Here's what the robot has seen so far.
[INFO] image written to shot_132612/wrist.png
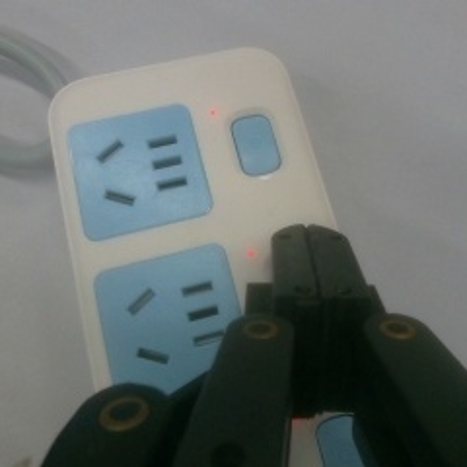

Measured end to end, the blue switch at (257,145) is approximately 1.7 centimetres.
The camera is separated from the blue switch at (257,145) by 11.9 centimetres.
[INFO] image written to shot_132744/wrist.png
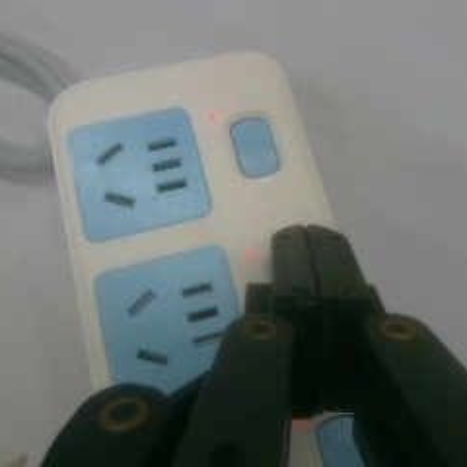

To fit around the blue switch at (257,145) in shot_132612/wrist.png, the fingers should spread 1.2 centimetres.
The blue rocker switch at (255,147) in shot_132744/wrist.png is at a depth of 12.0 centimetres.
